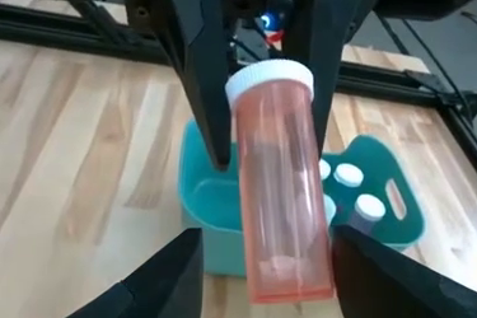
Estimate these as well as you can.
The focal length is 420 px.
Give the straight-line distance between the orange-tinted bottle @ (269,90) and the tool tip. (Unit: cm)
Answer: 4.2
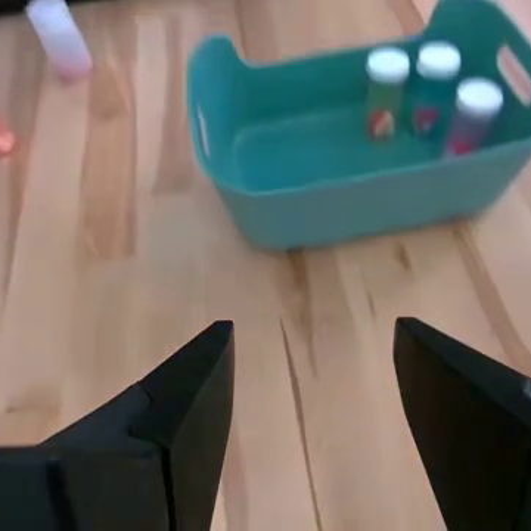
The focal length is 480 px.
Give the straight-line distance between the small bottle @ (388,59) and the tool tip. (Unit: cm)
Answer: 25.6
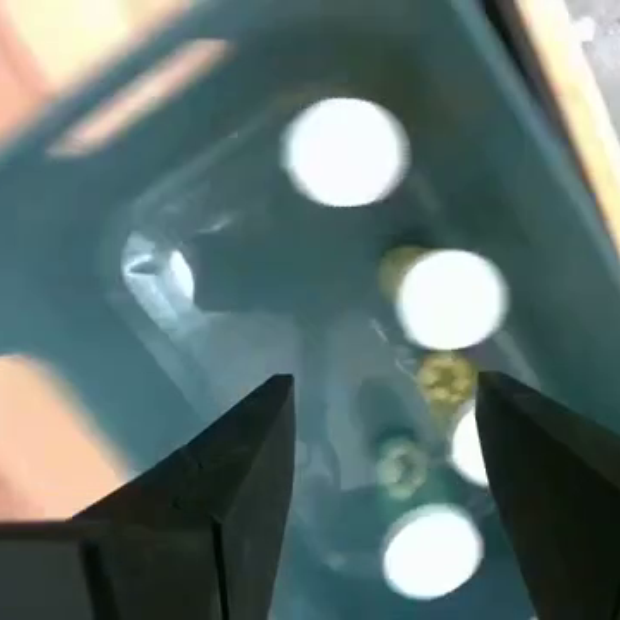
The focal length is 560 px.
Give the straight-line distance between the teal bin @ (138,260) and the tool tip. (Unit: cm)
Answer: 12.5
